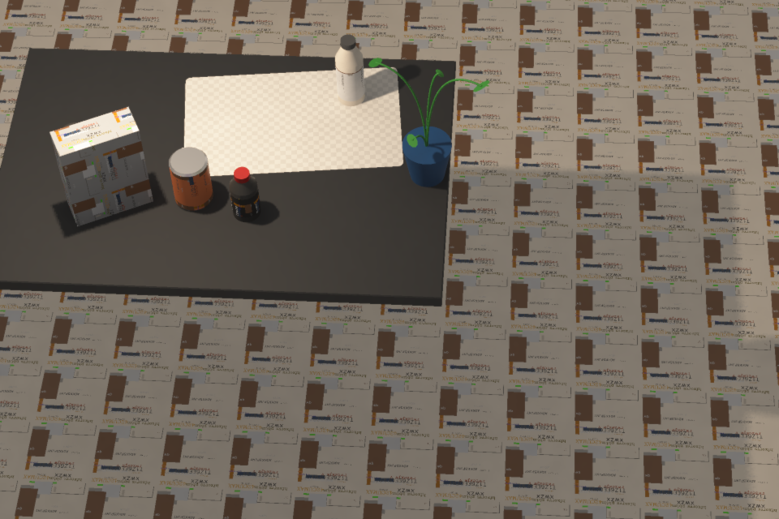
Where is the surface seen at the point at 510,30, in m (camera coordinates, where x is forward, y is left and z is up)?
(5.028, -0.322, 0.608)

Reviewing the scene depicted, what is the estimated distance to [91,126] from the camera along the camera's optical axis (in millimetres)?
3496

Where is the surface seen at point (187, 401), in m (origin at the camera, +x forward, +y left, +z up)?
(4.353, 0.463, -0.325)

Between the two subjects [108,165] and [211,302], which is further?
[211,302]

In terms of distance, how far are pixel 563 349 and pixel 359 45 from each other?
1.094 meters

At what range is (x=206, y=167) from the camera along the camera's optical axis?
11.708 feet

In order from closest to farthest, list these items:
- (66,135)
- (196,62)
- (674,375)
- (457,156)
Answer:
(66,135) → (196,62) → (674,375) → (457,156)

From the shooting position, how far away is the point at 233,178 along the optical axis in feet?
11.696

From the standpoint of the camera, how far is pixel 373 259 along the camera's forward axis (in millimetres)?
3558

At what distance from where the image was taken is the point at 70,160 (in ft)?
11.394

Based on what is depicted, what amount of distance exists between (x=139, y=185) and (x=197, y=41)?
4.906ft

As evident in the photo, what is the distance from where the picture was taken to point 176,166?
11.687ft

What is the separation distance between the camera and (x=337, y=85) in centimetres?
376.8

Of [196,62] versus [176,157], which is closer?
[176,157]

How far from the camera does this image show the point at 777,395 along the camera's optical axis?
14.182 ft

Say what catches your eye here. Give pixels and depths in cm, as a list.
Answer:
- box (102,165): 352.0 cm
- can (191,178): 355.7 cm

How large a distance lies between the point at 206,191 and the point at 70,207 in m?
0.267

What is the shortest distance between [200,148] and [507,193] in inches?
46.23
